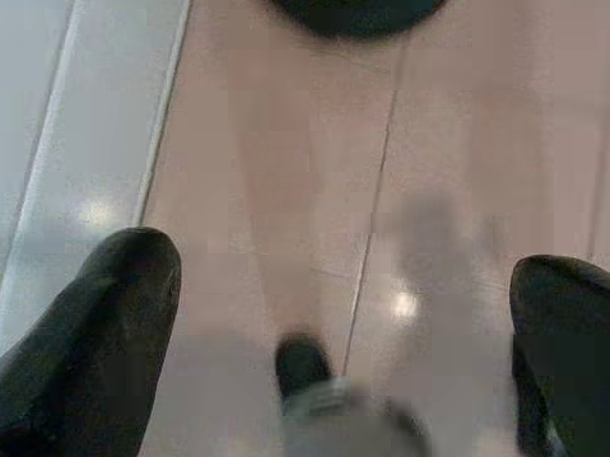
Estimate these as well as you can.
Operator: Find the distance between point (279, 256) and point (117, 266). [centimetres] Round it. Tell me briefly.
Robot: Somewhere around 57 centimetres.
Operator: Distance from camera to point (447, 316): does it exceed 30 centimetres? Yes or no?
Robot: Yes
Operator: What's the camera depth reading for point (340, 199)? [centimetres] Round it. Tell me briefly.
Robot: About 65 centimetres from the camera.
Operator: does point (124, 217) exceed 30 centimetres in distance from the camera
Yes or no?
Robot: Yes
Operator: Could you check which is nearer to the camera, point (117, 266) or point (203, 182)? Answer in a sentence.
Robot: Pretty sure it's point (117, 266).
